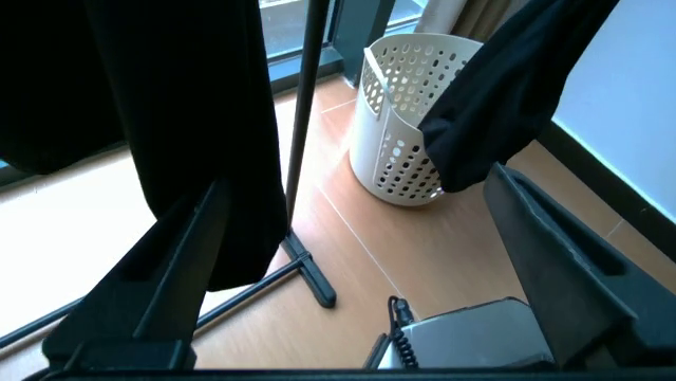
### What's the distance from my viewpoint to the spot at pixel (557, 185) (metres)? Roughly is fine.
Roughly 1.08 m.

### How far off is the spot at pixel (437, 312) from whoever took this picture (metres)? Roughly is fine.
It's roughly 0.78 m from the lens.

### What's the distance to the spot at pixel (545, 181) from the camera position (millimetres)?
Its depth is about 1108 mm.

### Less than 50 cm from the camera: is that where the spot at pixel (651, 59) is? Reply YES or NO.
NO

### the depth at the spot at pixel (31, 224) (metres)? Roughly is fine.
Somewhere near 0.81 m.

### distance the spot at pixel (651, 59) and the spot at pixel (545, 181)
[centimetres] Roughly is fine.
41 cm or so.

